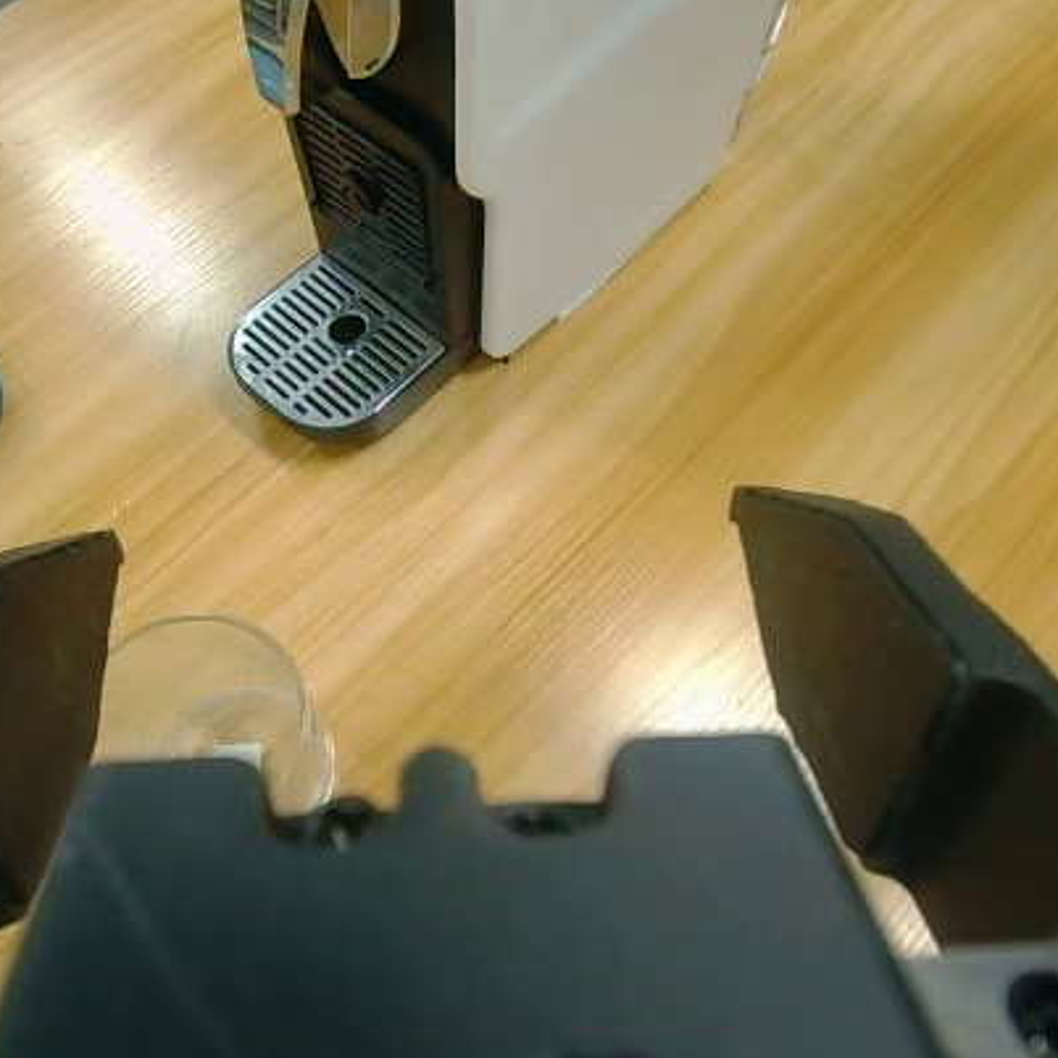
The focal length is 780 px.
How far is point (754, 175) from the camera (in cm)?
41.6
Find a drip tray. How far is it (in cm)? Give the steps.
Pixel: (325, 351)
Opposite edges: (261, 302), (406, 411)
Apparent span = √((406 − 261)² + (411 − 302)²) = 181 px
Physical span ≈ 8.6 cm
Distance from the camera = focal length × physical span ÷ apparent span = 780 × 8.6 ÷ 181 = 37.1 cm
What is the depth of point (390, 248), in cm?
32.4
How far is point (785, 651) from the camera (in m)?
0.105
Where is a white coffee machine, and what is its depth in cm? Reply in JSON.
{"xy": [511, 88], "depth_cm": 24.3}
